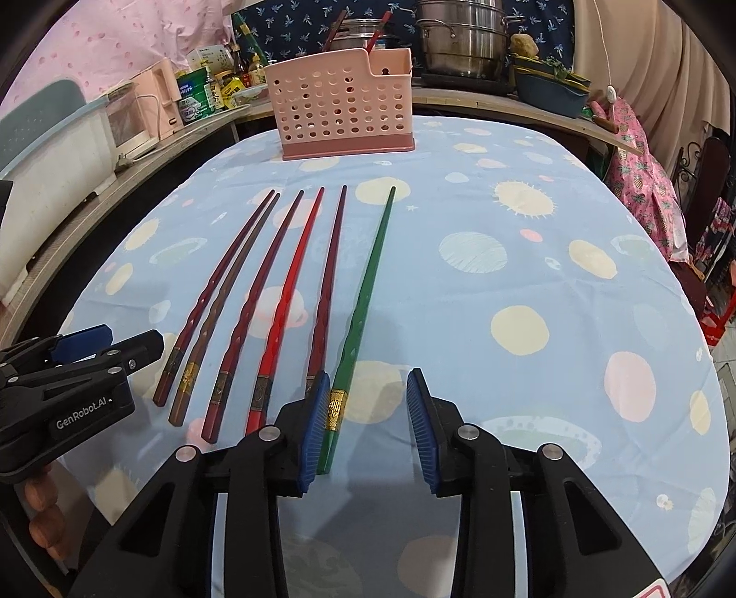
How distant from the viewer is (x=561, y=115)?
19.99 inches

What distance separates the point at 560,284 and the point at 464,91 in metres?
0.75

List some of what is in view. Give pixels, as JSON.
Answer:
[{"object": "blue basin", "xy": [551, 92]}]

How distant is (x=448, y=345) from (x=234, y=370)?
11.8cm

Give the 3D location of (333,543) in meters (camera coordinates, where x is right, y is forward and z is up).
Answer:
(-0.015, 0.087, -0.096)

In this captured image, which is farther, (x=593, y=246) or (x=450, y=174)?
(x=450, y=174)

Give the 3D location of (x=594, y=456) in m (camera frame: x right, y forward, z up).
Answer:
(0.109, 0.092, -0.071)

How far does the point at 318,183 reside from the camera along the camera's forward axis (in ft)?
0.92

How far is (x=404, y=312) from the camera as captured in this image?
161 millimetres

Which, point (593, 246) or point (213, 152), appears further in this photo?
point (213, 152)

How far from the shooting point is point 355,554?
0.08 meters

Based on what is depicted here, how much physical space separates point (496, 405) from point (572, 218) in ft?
0.68

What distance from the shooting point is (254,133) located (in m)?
0.65

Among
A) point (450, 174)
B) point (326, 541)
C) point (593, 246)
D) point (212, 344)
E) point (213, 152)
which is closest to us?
point (326, 541)

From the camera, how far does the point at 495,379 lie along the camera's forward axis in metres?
0.13

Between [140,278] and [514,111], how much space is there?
2.444 ft

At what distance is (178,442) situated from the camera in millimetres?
117

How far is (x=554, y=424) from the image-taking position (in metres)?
0.11
